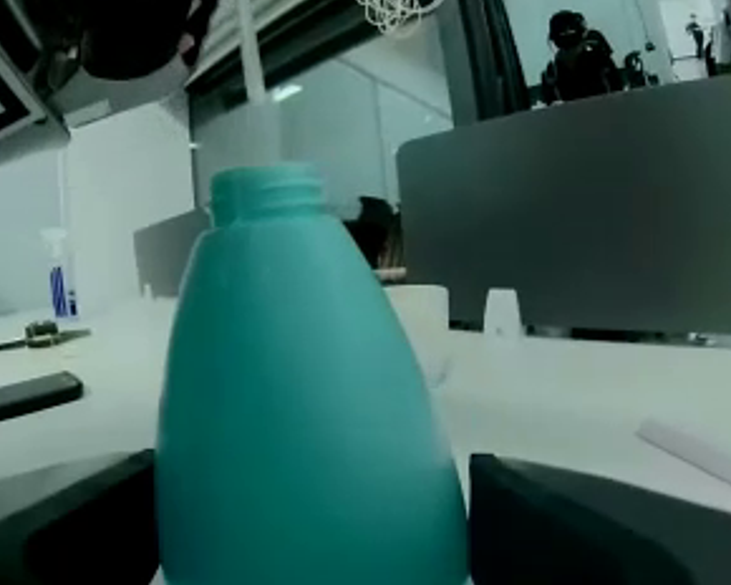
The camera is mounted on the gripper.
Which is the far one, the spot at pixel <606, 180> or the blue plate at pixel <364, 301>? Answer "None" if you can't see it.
None
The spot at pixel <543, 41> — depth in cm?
The depth at the spot at pixel <543, 41> is 91.8 centimeters.
